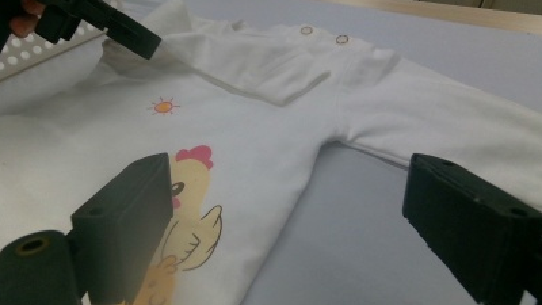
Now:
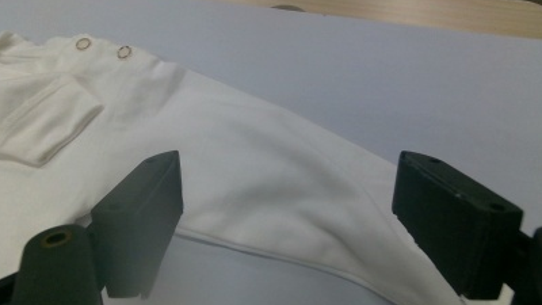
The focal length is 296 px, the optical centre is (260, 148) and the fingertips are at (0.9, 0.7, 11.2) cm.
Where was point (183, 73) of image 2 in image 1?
[398, 60]
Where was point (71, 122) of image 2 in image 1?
[306, 80]
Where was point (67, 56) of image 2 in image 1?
[293, 37]
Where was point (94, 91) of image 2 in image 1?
[320, 62]
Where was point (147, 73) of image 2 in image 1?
[368, 54]
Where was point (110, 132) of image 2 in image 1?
[338, 91]
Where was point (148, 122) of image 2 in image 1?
[370, 90]
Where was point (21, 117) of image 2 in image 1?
[273, 68]
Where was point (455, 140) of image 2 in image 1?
out of view
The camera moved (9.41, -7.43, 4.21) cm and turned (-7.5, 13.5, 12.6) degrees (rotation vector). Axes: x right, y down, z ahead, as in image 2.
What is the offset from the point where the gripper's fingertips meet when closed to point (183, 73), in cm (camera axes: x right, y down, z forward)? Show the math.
Same point in image 1: (398, 60)
Lens distortion: small
Without the rotation = (398, 60) rotated by (7.5, -13.5, -12.6) degrees = (300, 3)
Shift in x = 300 − 183 = 117 px
Pixels from centre = 300 − 260 = 40 px
Depth = (focal length × move right − pixels from centre × move ahead) ÷ shift = (296 × 9.41 − 40 × 4.21) ÷ 117 = (2785.36 − 168.4) ÷ 117 = 2616.96 ÷ 117 = 22.4 cm
Right of the camera = (x − centre x) × depth ÷ focal length = (183 − 260) × 22.4 ÷ 296 = -5.8 cm
Down from the camera = (y − centre y) × depth ÷ focal length = (73 − 148) × 22.4 ÷ 296 = -5.7 cm
From the fingertips = (right, down, depth) − fingertips = (-5.8, -5.7, 22.4) − (0.9, 0.7, 11.2) = (-6.7, -6.4, 11.2) cm
Would closing now pinch that exact spot? no
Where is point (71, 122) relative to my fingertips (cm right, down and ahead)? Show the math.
Same point in image 1: (306, 80)
Lens distortion: small
Without the rotation = (306, 80) rotated by (7.5, -13.5, -12.6) degrees = (216, 37)
Shift in x = 216 − 71 = 145 px
Pixels from centre = 216 − 260 = -44 px
Depth = (focal length × move right − pixels from centre × move ahead) ÷ shift = (296 × 9.41 − (-44) × 4.21) ÷ 145 = (2785.36 − (-185.24)) ÷ 145 = 2970.6 ÷ 145 = 20.5 cm
Right of the camera ≈ -13.3 cm
Down from the camera ≈ -1.8 cm
From the fingertips = (right, down, depth) − fingertips = (-13.3, -1.8, 20.5) − (0.9, 0.7, 11.2) = (-14.2, -2.5, 9.3) cm
Would closing now pinch that exact spot? no
